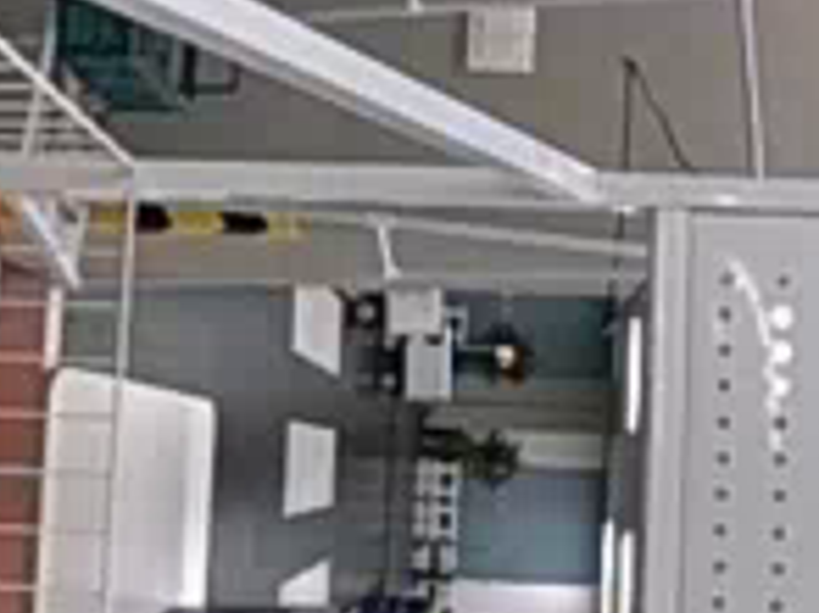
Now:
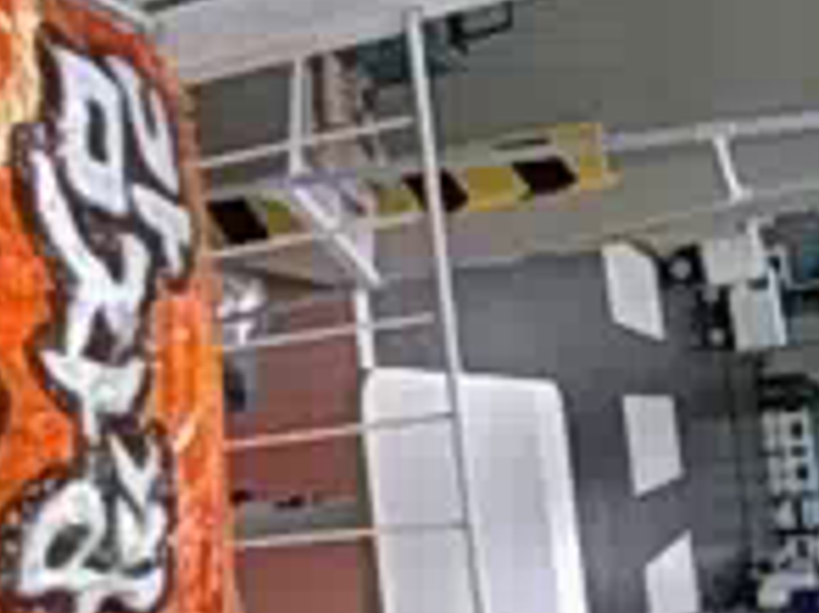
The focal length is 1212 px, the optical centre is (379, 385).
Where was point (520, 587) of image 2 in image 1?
[151, 575]
